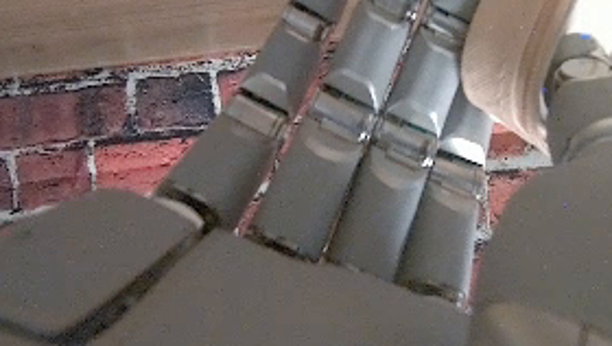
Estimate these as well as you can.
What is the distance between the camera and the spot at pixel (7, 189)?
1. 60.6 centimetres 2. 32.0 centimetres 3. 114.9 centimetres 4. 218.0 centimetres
1
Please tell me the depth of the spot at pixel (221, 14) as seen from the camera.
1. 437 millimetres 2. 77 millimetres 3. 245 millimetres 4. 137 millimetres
1
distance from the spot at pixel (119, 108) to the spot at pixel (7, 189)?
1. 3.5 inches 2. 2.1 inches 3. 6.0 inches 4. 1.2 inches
3
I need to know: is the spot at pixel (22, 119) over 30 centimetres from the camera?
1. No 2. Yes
2
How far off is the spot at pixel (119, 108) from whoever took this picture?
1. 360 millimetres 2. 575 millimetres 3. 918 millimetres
2
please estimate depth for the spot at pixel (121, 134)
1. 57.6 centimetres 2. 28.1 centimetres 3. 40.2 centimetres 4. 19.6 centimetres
1
